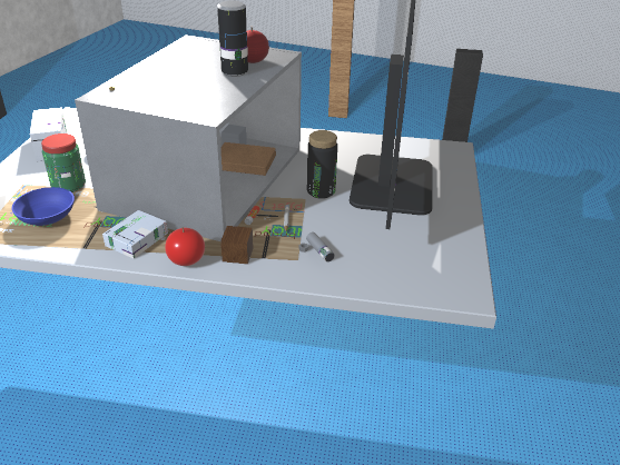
Between the battery at pixel <321, 247> and the point at <258, 165>, what's closest to the camera? Answer: The battery at pixel <321, 247>
what is distance of the jar at pixel <322, 164> to the camera
Roughly is fine. Answer: 123 cm
Could you figure out which of the point at <38, 149> and the point at <144, 171> is farther away? Answer: The point at <38, 149>
Which is nearer in depth, the point at <218, 416> or the point at <438, 215>? Answer: The point at <438, 215>
